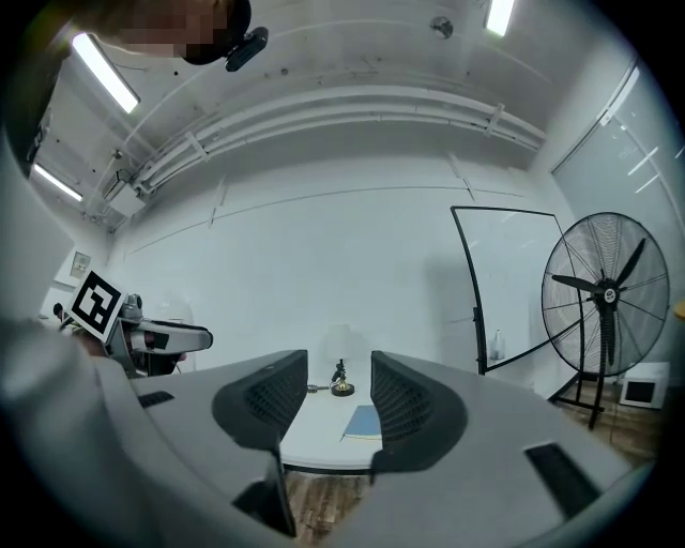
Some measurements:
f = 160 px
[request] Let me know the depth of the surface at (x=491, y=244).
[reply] 730 mm
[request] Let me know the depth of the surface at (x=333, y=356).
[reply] 773 mm
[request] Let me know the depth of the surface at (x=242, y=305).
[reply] 1091 mm
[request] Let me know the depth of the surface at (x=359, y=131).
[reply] 1610 mm
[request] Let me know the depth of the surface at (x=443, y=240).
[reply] 1086 mm
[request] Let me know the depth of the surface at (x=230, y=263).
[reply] 1212 mm
